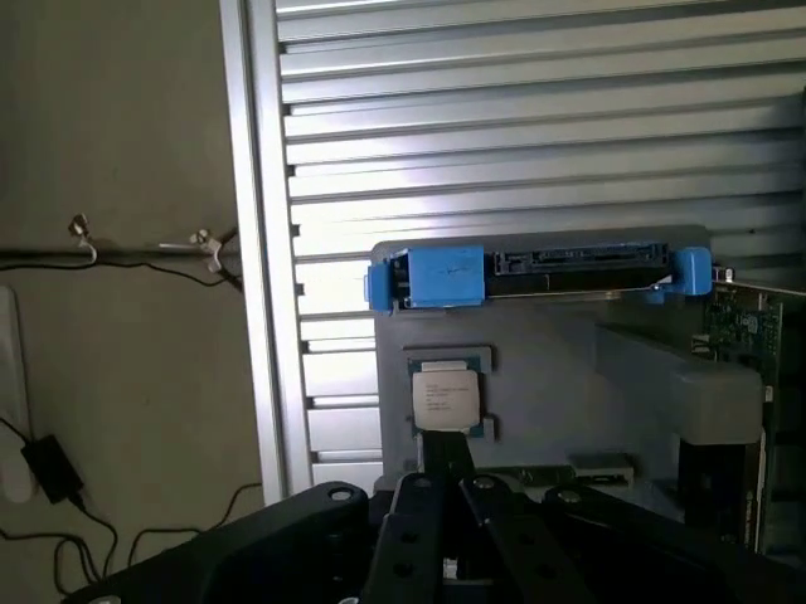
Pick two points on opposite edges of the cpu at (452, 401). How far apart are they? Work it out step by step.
Physical size ≈ 4.2 cm
Endpoints: (412, 401), (479, 401)
Size in the image = 479 - 412 = 67 px
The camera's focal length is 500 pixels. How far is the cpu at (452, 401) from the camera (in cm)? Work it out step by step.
Distance = focal length * physical size / size in the image = 500 * 4.2 / 67 = 31.3 cm
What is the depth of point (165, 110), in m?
1.16
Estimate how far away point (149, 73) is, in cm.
115.3
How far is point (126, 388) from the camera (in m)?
1.24
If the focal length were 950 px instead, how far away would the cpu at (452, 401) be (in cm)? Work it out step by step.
Distance = focal length * physical size / size in the image = 950 * 4.2 / 67 = 59.6 cm
